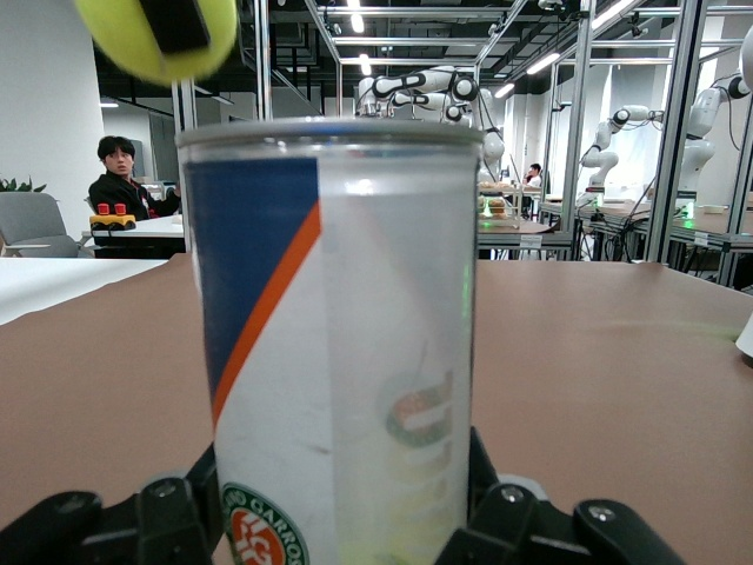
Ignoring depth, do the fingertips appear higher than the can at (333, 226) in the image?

No.

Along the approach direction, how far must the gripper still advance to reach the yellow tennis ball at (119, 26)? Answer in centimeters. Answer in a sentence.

Depth-wise, along the approach, the yellow tennis ball at (119, 26) lies in front of the fingers by 9 cm.

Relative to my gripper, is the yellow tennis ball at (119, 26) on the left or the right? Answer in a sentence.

To reach the yellow tennis ball at (119, 26), the hand has to go left.

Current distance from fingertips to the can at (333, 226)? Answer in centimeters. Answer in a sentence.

From the fingertips, the distance to the can at (333, 226) comes to 11 cm.

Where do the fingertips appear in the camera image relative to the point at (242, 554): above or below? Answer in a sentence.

In the camera image, the fingertips are above the point at (242, 554).

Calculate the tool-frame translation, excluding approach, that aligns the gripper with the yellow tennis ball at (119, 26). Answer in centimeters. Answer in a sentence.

To line the gripper up with the yellow tennis ball at (119, 26) in its own frame, it should move 13 cm left and 19 cm up.

